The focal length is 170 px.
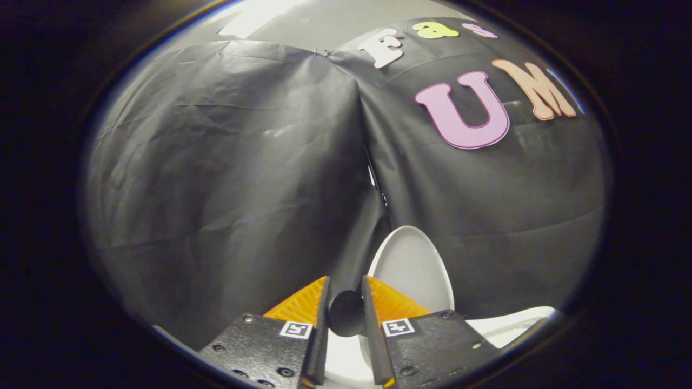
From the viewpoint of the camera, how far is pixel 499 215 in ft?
1.183

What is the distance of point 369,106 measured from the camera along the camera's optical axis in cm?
63.8

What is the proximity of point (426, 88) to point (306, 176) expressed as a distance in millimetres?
572

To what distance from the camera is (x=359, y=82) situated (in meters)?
0.687

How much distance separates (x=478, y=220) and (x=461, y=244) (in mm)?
101

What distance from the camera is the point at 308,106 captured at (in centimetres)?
48.0

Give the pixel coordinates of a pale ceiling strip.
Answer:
(324, 21)

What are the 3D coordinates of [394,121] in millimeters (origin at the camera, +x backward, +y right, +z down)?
(-590, 165, -338)

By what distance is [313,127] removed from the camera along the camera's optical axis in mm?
440

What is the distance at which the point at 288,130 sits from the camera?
40.4 cm

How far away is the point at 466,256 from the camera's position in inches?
16.68

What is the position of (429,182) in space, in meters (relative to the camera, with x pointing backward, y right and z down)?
(-0.514, 0.250, -0.057)

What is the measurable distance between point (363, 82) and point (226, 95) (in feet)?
2.092

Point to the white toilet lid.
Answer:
[413,270]

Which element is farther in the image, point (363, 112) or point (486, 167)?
point (363, 112)

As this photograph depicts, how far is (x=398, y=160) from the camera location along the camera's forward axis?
1.866 ft

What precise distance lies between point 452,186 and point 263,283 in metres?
0.565

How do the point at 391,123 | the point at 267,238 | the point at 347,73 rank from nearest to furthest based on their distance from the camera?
the point at 267,238 < the point at 391,123 < the point at 347,73

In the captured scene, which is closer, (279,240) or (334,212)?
(279,240)
